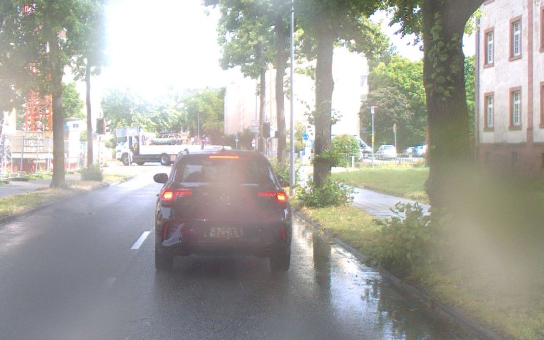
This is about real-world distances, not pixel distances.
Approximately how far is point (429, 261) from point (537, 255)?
8.35ft

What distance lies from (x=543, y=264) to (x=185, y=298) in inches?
181

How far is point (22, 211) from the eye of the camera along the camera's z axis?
20.5m

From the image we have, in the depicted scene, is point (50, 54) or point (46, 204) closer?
point (46, 204)

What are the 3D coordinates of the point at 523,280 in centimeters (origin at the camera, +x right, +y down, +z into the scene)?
(268, 113, 888)

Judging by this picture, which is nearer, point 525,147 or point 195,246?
point 195,246

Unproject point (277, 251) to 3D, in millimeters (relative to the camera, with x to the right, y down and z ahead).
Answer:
(63, 943, 9853)

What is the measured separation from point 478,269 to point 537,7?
31.6m

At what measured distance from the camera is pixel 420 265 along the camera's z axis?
381 inches

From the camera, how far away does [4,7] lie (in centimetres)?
2971

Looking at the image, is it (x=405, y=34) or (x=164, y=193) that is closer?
(x=164, y=193)

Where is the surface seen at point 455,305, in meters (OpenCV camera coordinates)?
(1.82, 1.28, 8.19)

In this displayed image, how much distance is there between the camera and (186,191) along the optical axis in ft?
32.1

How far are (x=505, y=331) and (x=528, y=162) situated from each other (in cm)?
3393

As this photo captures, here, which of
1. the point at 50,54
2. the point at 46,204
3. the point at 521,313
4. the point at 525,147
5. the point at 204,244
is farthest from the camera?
the point at 525,147

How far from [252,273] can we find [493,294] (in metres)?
2.98

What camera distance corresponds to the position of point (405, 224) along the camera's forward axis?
33.1 feet

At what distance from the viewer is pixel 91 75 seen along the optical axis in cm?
3713

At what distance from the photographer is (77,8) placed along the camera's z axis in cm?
2768

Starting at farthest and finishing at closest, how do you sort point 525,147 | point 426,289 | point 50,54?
point 525,147
point 50,54
point 426,289

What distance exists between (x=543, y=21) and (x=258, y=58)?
15183 mm

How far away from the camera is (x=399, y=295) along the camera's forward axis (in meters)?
10.2

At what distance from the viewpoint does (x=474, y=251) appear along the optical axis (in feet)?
31.3
